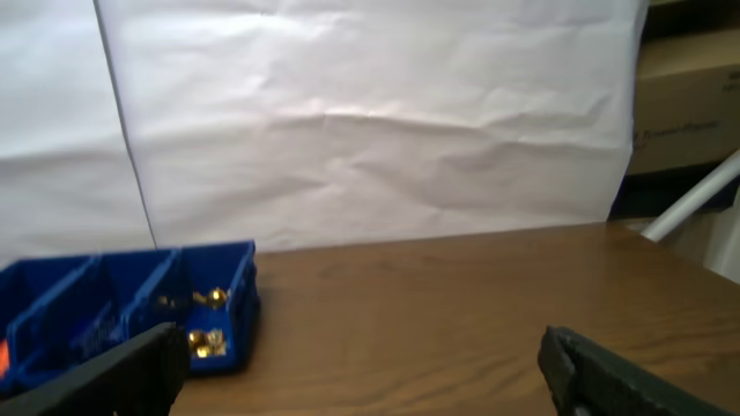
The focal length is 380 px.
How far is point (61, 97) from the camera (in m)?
0.521
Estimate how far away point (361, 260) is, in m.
0.596
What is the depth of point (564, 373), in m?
0.089
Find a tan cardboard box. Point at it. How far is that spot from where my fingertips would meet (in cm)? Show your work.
Where the fingertips would meet: pixel (369, 327), depth ≈ 9.9 cm
Tan cardboard box: pixel (687, 96), depth ≈ 68.3 cm
Forward = object depth - fingertip depth = 68.3 - 9.9 = 58.4 cm
Right of the fingertips ≈ 58.0 cm
Down from the fingertips ≈ -24.0 cm
Straight-line distance = √(forward² + right² + down²) = √(58.4² + 58.0² + (-24.0)²) = 85.7 cm
